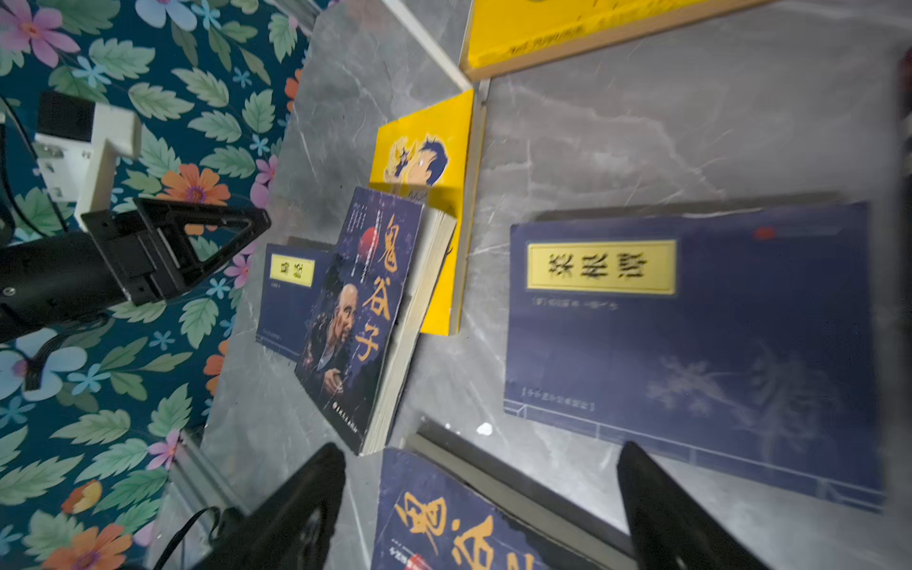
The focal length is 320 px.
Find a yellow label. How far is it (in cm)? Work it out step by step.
Position in the image: (606, 266)
Edge pixels: (601, 242), (601, 291)
Size in the image = 291 - 242 = 49 px
Actual size ≈ 3.0 cm
Depth = focal length · actual size / size in the image = 320 · 3.0 / 49 = 19.6 cm
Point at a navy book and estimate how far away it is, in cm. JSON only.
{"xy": [691, 327], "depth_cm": 18.2}
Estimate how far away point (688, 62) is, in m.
0.22
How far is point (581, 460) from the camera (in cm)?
20.9
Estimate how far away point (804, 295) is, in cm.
15.9
